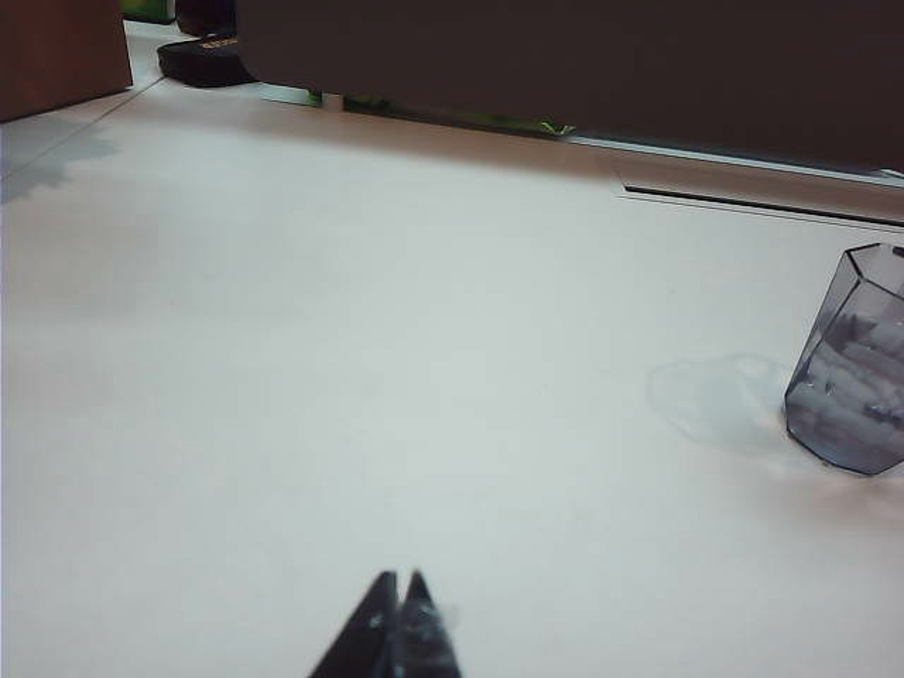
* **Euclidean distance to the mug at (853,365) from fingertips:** 30.5 cm
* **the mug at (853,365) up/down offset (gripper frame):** down: 8.7 cm
